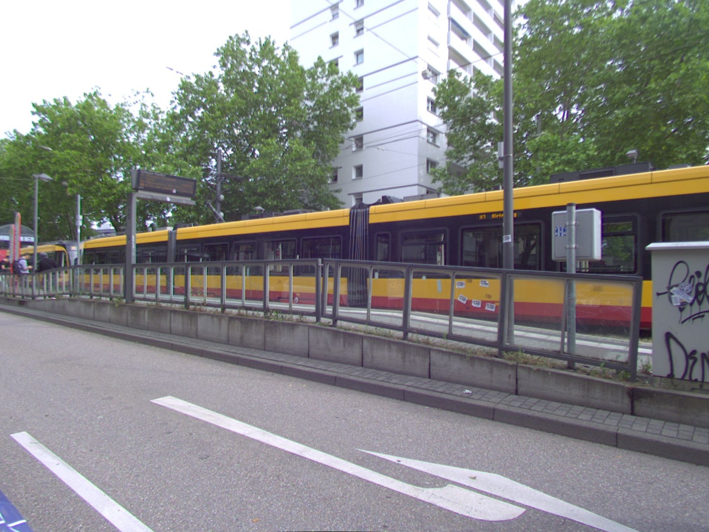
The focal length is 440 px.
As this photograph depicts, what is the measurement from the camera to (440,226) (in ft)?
38.5

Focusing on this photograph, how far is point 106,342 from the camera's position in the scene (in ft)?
29.3

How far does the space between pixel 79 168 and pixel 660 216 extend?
41281 millimetres

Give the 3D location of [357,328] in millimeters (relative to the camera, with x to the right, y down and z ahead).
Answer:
(37, 832, 6025)

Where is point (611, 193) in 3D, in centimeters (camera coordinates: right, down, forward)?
(529, -146, 939)

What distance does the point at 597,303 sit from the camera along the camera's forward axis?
31.0ft

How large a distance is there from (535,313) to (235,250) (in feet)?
37.4

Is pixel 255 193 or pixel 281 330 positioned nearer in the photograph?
pixel 281 330

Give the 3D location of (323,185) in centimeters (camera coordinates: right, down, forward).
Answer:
(-270, -684, 3849)

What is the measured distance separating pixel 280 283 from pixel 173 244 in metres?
7.78

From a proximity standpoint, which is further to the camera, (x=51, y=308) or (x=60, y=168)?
(x=60, y=168)

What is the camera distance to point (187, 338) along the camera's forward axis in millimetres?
8475

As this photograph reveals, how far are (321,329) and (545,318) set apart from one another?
6.11 m

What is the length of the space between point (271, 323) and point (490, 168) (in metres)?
29.4

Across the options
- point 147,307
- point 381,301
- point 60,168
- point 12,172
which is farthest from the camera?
point 12,172

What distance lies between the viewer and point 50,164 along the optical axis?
38.6 m

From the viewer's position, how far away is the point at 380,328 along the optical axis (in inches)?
234

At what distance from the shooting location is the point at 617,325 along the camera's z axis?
9411 mm

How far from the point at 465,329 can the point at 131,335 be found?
22.7 ft

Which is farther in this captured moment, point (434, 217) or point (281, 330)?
point (434, 217)

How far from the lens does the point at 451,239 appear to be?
1144cm

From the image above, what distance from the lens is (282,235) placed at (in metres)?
15.5

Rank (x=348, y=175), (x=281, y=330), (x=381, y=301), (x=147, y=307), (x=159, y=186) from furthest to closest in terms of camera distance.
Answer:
(x=348, y=175) > (x=381, y=301) > (x=159, y=186) > (x=147, y=307) > (x=281, y=330)
